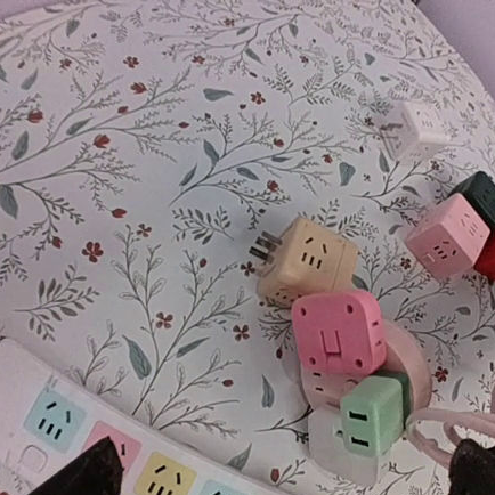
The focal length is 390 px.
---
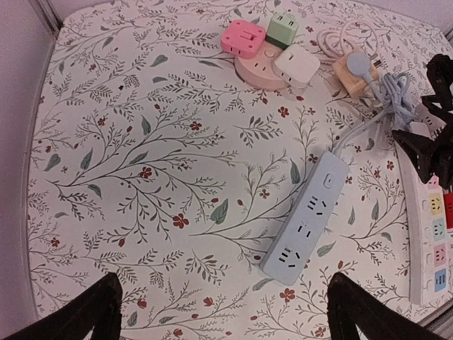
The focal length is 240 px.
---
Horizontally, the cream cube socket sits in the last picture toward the right.
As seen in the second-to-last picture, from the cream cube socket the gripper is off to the left.
